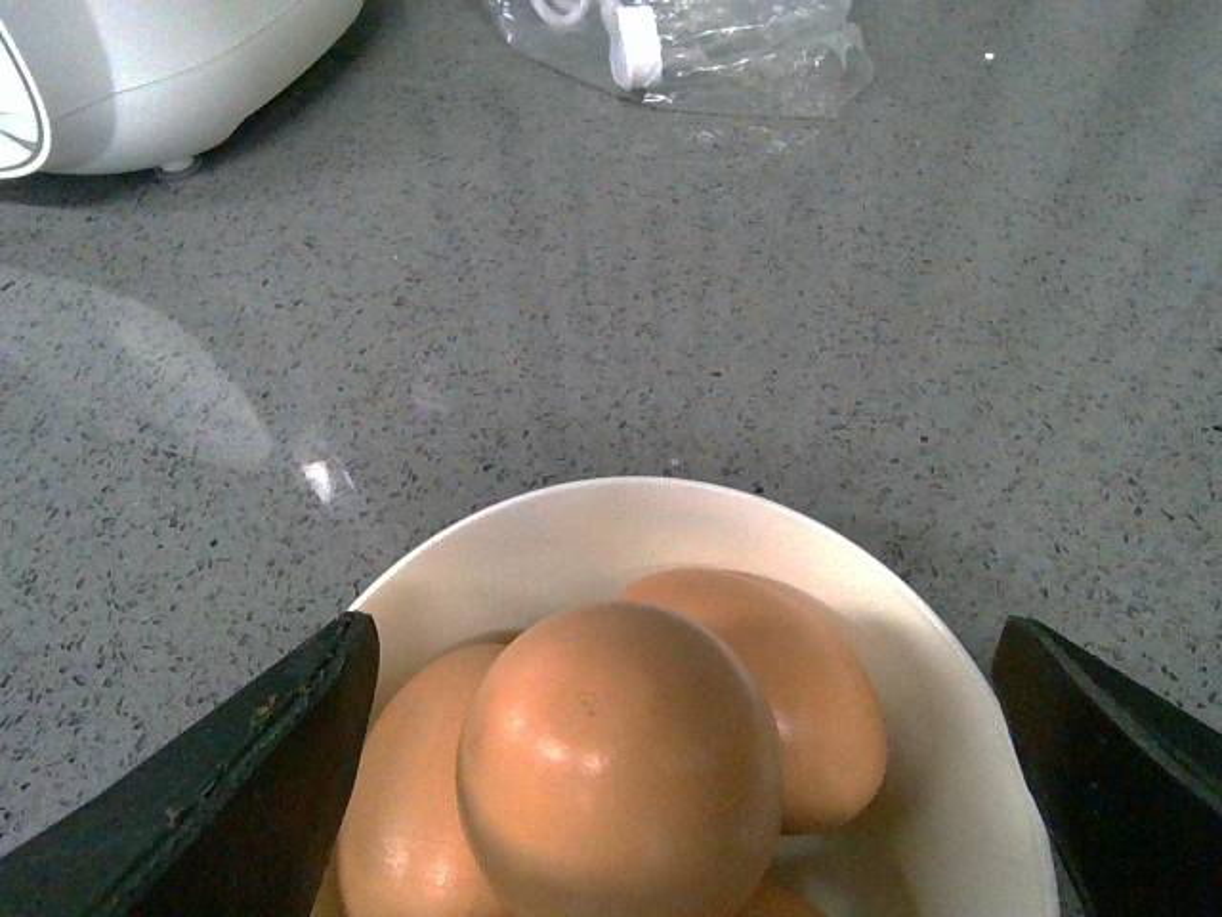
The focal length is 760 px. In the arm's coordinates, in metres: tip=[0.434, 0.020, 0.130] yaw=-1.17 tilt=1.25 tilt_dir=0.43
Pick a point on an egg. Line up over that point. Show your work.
Egg: at (621, 755)
Spot straight below the gripper: (672, 638)
Error right in the picture: about -0.006 m
Error up in the picture: about -0.020 m
Picture right, in the arm's axes = (cos(yaw), sin(yaw)) = (cos(-1.17), sin(-1.17)) = (0.390, -0.921)
Picture up, in the arm's axes = (-sin(yaw), cos(yaw)) = (0.921, 0.390)
Move = error right * picture right + error up * picture up = -0.006 * (0.390, -0.921) + (-0.020) * (0.921, 0.390) = (-0.021, -0.002) m
Goal = tip + move = (0.434, 0.020) + (-0.021, -0.002) = (0.413, 0.018) m
Length of the move = sqrt((-0.021)^2 + (-0.002)^2) = 0.021 m
Lined up already (within 0.02 m)? 0.021 >= 0.02, so no
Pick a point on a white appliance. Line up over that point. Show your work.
White appliance: at (111, 85)
Spot straight below the gripper: (672, 638)
Error right in the picture: about -0.176 m
Error up in the picture: about 0.212 m
Picture right, in the arm's axes = (cos(yaw), sin(yaw)) = (cos(-1.17), sin(-1.17)) = (0.390, -0.921)
Picture up, in the arm's axes = (-sin(yaw), cos(yaw)) = (0.921, 0.390)
Move = error right * picture right + error up * picture up = -0.176 * (0.390, -0.921) + 0.212 * (0.921, 0.390) = (0.127, 0.245) m
Goal = tip + move = (0.434, 0.020) + (0.127, 0.245) = (0.561, 0.265) m
Length of the move = sqrt(0.127^2 + 0.245^2) = 0.276 m
Lined up already (within 0.02 m)? 0.276 >= 0.02, so no
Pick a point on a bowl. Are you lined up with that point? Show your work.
Bowl: at (506, 549)
Spot straight below the gripper: (672, 638)
Error right in the picture: about -0.030 m
Error up in the picture: about 0.034 m
Picture right, in the arm's axes = (cos(yaw), sin(yaw)) = (cos(-1.17), sin(-1.17)) = (0.390, -0.921)
Picture up, in the arm's axes = (-sin(yaw), cos(yaw)) = (0.921, 0.390)
Move = error right * picture right + error up * picture up = -0.030 * (0.390, -0.921) + 0.034 * (0.921, 0.390) = (0.020, 0.041) m
Goal = tip + move = (0.434, 0.020) + (0.020, 0.041) = (0.454, 0.061) m
Length of the move = sqrt(0.020^2 + 0.041^2) = 0.046 m
Lined up (within 0.02 m)? 0.046 >= 0.02, so no
